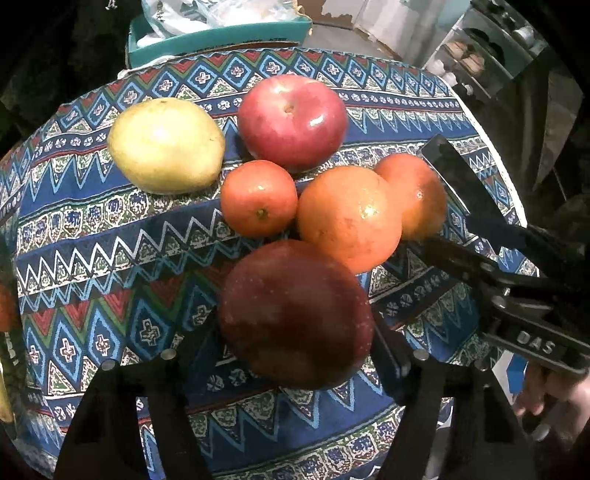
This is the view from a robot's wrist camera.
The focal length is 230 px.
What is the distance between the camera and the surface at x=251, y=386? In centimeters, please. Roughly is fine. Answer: Approx. 12 centimeters
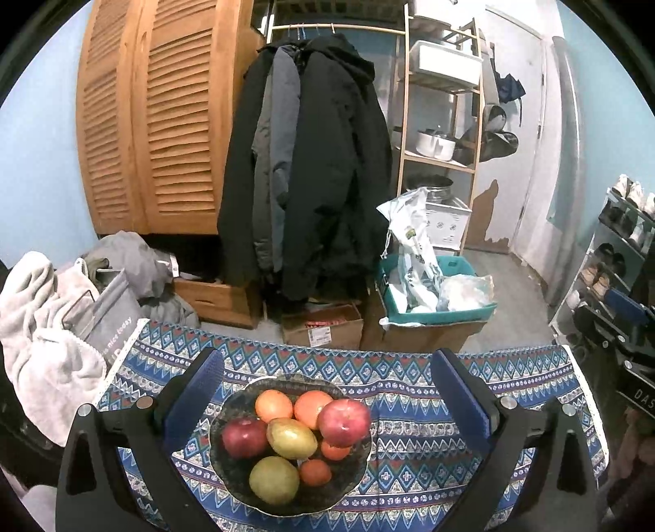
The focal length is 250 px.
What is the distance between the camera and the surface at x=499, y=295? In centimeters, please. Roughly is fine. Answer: Approx. 127 centimeters
